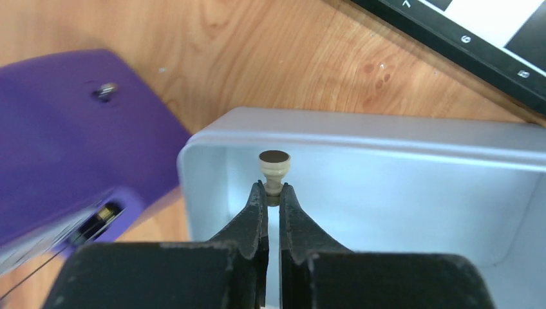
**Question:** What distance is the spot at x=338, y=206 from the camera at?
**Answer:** Estimated at 19.1 centimetres.

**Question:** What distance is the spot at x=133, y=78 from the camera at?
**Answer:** Estimated at 17.9 centimetres.

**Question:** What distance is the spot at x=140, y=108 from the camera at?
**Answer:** Estimated at 17.2 centimetres.

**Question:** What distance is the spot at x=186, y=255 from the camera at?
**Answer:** Estimated at 3.4 centimetres.

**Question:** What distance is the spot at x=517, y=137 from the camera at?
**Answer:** Estimated at 12.4 centimetres.

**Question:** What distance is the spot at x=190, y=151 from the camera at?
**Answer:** Estimated at 12.9 centimetres.

